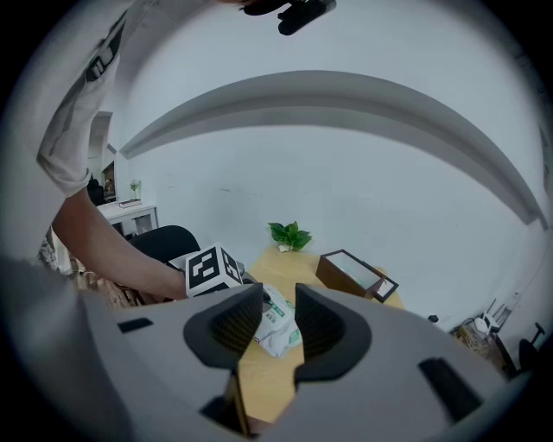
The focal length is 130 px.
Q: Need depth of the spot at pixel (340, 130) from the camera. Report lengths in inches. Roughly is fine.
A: Somewhere near 18 in.
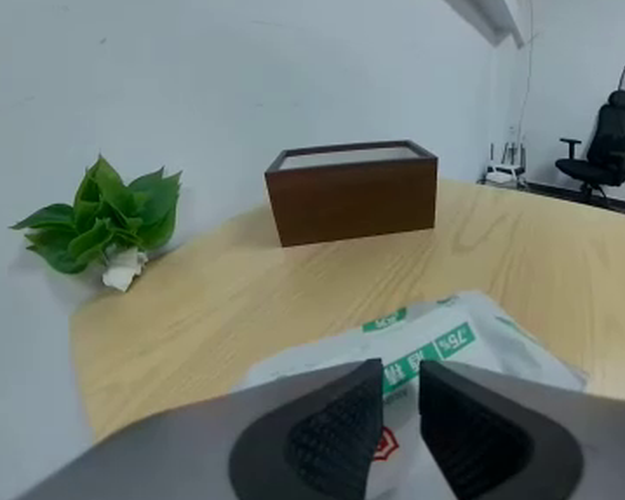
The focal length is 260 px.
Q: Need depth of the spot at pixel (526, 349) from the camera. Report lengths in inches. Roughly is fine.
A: Somewhere near 4 in.
